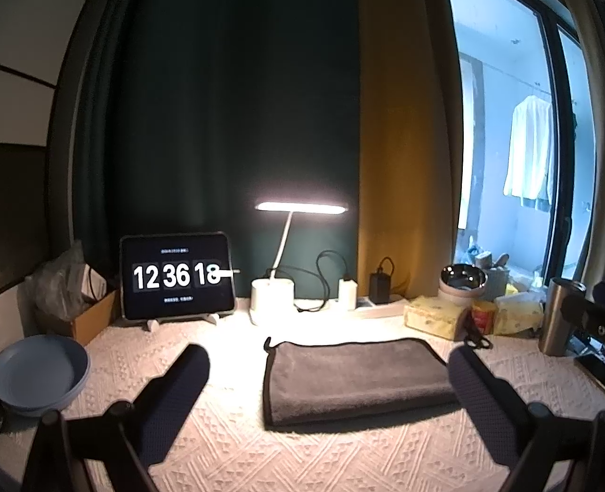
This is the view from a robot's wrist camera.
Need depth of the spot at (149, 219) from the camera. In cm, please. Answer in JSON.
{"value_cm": 60.0}
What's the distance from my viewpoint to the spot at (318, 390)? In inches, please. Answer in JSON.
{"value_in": 14.1}
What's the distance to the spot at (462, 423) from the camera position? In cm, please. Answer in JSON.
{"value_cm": 28.4}
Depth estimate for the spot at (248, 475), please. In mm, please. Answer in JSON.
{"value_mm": 224}
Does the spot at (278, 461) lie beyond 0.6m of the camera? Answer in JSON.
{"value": false}
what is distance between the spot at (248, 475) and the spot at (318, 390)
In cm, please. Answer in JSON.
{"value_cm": 16.1}
